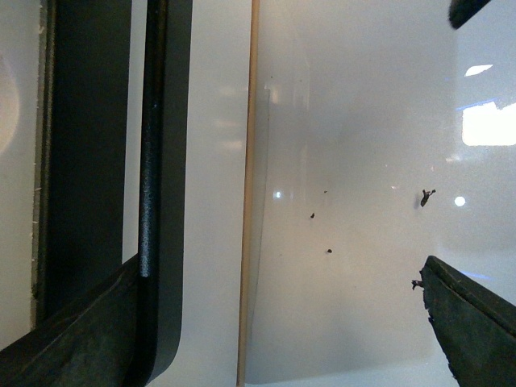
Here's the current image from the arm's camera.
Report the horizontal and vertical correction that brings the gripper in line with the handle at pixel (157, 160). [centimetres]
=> left 3.4 cm, then up 3.7 cm
